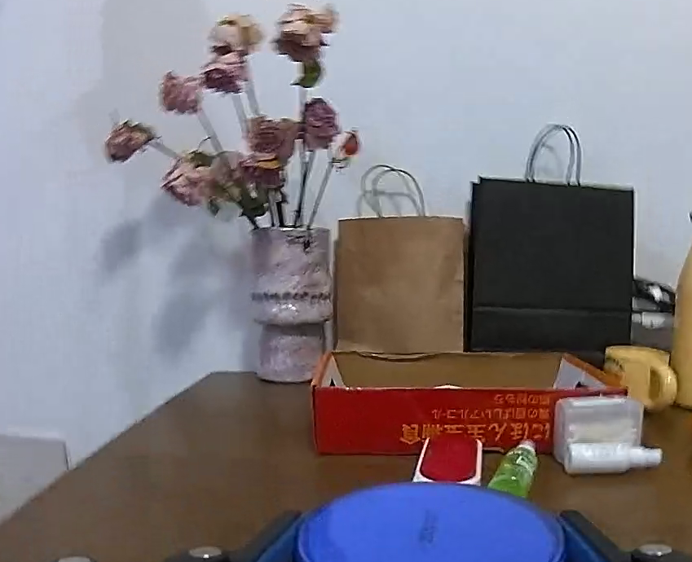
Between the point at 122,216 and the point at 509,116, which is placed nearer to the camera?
the point at 509,116

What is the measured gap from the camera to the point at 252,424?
2.307ft

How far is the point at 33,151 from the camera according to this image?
109.0 centimetres

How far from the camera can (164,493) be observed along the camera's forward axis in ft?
1.599

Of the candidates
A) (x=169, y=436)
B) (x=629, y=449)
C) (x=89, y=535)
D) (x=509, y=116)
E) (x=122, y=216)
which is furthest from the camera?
(x=122, y=216)

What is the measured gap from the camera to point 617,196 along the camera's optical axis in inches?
34.19

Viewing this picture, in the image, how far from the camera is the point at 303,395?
857 millimetres

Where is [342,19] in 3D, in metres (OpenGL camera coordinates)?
(-0.018, 0.466, -1.013)

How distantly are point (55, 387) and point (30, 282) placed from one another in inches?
8.37

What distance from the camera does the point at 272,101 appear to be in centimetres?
103.2

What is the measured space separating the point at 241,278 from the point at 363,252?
22.6 cm

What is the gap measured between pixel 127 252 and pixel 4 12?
25.65 inches

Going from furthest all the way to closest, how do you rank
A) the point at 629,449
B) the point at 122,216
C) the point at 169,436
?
1. the point at 122,216
2. the point at 169,436
3. the point at 629,449

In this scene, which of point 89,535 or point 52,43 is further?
point 52,43

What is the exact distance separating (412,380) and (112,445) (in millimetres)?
401

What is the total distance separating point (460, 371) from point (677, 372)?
32.7cm

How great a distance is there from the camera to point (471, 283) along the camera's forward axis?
91.4 cm

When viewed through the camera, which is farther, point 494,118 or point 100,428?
point 100,428

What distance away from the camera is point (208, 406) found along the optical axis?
0.786 meters

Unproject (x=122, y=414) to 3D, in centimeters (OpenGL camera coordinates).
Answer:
(-43.3, -23.9, -109.2)

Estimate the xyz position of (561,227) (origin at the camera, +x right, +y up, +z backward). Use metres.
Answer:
(0.322, 0.087, -0.882)

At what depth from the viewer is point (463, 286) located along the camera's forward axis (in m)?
0.941

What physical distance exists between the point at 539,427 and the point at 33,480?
1050mm
